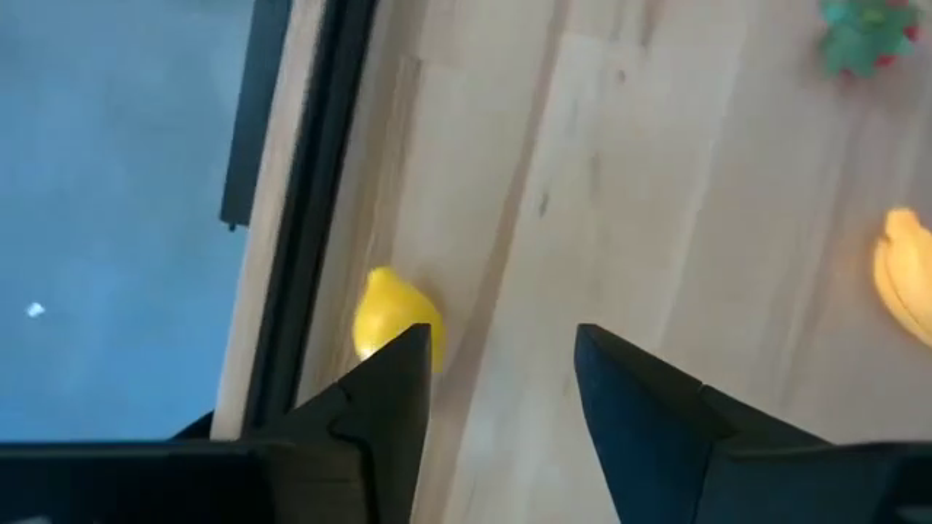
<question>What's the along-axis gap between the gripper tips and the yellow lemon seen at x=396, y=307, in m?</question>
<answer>About 0.119 m.</answer>
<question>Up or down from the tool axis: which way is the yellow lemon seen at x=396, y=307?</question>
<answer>Down.</answer>
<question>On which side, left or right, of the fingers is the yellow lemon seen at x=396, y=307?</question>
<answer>Left!</answer>
